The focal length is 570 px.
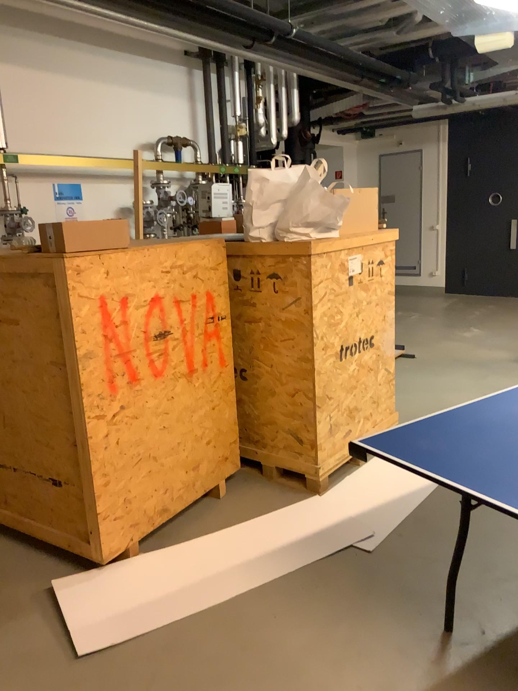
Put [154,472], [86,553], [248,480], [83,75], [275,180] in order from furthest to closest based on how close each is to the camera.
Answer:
[83,75]
[248,480]
[275,180]
[154,472]
[86,553]

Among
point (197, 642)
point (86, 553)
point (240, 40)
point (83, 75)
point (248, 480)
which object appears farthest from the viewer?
point (240, 40)

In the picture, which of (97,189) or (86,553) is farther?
(97,189)

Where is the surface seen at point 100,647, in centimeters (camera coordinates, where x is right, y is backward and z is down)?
(-58, -209, 113)

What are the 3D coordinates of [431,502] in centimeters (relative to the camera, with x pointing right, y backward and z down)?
(90, -297, 85)

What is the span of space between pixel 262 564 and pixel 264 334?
1203 mm

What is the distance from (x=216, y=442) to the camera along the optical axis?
10.3 feet

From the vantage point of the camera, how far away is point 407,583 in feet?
7.76

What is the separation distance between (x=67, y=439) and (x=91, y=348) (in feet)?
1.47

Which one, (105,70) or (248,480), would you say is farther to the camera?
(105,70)

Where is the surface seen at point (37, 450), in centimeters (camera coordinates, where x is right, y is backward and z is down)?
(-100, -261, 51)

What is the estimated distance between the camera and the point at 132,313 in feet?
8.19

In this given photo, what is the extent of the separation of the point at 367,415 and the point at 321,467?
1.74 ft

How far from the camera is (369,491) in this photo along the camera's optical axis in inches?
123

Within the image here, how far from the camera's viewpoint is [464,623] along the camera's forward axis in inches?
83.5

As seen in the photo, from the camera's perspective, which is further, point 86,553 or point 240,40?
point 240,40

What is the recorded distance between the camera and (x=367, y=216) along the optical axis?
3.18 metres

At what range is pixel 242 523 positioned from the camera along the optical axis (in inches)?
113

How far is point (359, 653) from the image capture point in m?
2.01

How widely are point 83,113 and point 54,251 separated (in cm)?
240

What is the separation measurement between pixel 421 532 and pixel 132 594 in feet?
4.41

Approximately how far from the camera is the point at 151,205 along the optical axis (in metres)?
4.57

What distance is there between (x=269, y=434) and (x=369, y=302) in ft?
3.24
